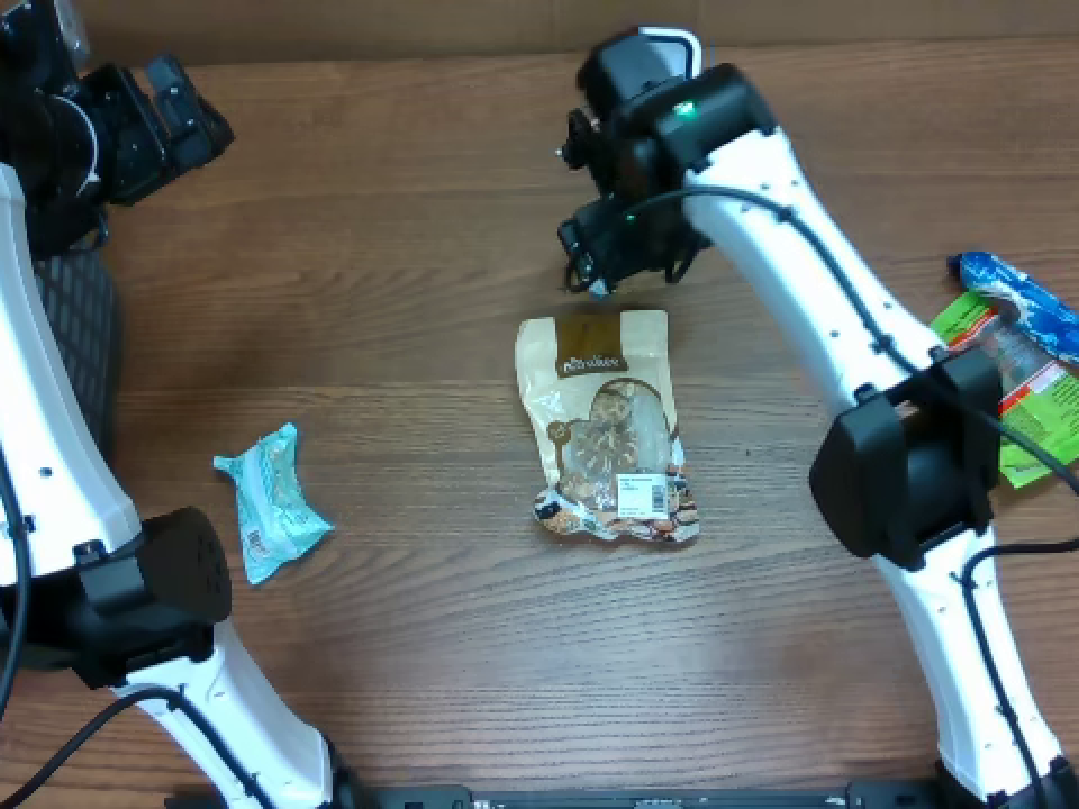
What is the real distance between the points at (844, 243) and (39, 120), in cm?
43.3
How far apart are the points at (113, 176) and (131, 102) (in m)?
0.043
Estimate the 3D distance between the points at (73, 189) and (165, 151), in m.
0.054
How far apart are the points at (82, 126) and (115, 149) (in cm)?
2.9
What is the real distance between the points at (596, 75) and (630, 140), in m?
0.105
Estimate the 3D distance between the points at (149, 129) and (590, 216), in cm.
33.1
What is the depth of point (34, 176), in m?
0.527
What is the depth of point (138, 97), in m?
0.584
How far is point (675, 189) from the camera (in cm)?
64.4
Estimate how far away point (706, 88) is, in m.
0.629
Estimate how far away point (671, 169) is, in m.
0.634
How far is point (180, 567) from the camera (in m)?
0.489
